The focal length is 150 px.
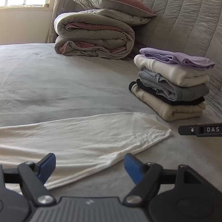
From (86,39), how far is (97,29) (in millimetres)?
94

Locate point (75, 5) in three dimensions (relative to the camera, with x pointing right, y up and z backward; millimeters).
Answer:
(-472, 1629, -1851)

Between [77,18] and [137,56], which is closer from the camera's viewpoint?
[137,56]

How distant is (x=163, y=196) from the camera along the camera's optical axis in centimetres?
5.9

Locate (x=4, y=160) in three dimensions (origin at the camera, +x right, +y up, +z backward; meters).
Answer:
(-0.146, -0.069, -0.164)

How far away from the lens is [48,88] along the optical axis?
0.382m

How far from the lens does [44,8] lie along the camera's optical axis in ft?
5.696

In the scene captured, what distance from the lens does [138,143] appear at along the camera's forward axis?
268mm

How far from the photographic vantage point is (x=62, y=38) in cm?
80.3

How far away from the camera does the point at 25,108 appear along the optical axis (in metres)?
0.282

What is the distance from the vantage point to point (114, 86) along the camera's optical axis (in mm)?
496

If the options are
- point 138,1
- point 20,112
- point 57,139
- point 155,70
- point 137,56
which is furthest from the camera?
point 138,1

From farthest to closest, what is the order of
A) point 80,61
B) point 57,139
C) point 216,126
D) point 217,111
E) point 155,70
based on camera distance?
point 80,61 > point 217,111 > point 155,70 > point 57,139 > point 216,126

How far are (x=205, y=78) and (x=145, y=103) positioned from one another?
0.210 metres

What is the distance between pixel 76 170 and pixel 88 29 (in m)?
0.840

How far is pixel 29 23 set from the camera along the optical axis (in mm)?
1738

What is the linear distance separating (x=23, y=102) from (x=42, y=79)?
0.497ft

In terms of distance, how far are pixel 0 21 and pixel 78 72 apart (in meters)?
2.109

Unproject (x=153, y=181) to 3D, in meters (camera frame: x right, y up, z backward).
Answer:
(0.025, -0.039, -0.076)

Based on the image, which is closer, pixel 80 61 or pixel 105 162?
pixel 105 162

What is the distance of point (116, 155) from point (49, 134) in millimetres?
117

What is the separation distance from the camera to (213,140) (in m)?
0.350
